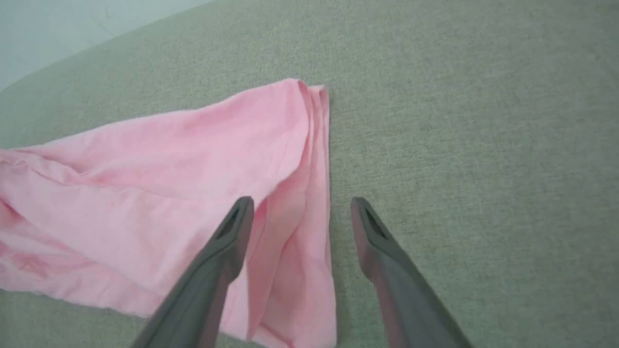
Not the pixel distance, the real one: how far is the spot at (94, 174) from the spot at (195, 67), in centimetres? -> 12.8 centimetres
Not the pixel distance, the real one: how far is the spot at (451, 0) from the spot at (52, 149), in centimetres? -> 35.2 centimetres
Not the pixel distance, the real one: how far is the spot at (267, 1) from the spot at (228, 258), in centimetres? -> 30.3 centimetres
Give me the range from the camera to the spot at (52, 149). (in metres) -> 0.199 metres
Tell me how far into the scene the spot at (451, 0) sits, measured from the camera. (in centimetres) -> 20.6 centimetres
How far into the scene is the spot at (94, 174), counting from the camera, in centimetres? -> 17.4 centimetres
